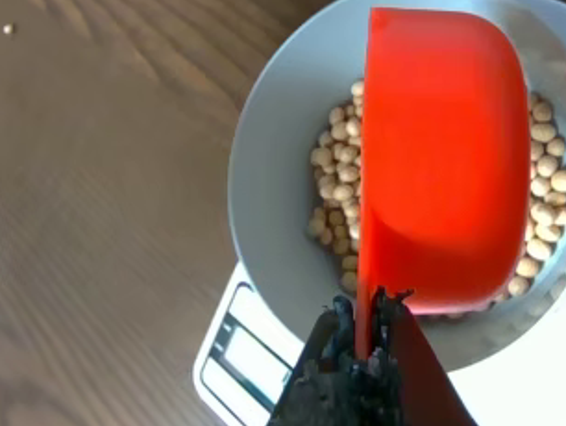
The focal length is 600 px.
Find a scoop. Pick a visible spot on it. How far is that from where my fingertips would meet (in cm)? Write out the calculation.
Where the fingertips would meet: at (346, 361), depth ≈ 9.5 cm
Scoop: at (446, 125), depth ≈ 11.5 cm
Ahead = object depth − fingertip depth = 11.5 − 9.5 = 2.0 cm
Right of the fingertips ≈ 1.9 cm
Down from the fingertips ≈ -3.8 cm
Distance = √(ahead² + right² + down²) = √(2.0² + 1.9² + (-3.8)²) = 4.7 cm
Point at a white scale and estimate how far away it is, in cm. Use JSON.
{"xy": [561, 367], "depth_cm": 19.8}
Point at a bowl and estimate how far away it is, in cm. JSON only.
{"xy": [309, 73], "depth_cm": 21.4}
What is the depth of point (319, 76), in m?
0.217
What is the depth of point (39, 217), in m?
0.376
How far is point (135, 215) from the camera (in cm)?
33.7
